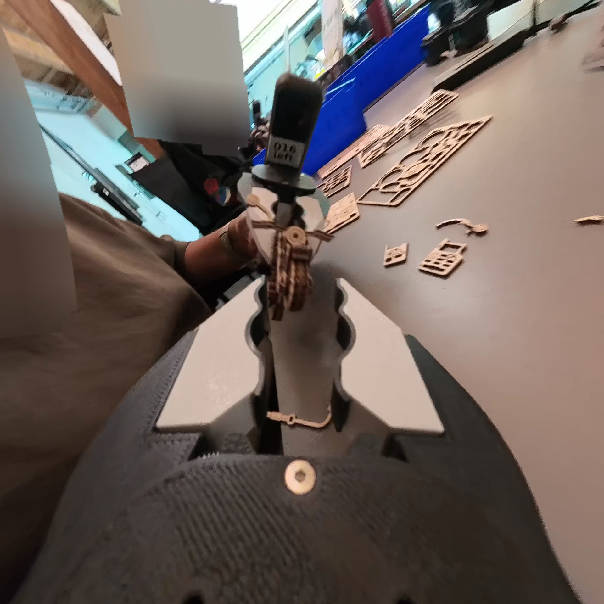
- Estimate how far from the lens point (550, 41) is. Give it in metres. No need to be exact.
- 0.36 m
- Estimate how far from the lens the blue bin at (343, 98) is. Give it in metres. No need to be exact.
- 0.57 m
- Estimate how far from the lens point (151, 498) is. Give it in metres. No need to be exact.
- 0.05 m
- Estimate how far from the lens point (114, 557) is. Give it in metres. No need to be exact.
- 0.04 m
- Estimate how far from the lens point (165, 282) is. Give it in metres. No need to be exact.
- 0.29 m
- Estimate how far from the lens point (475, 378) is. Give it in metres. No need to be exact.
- 0.14 m
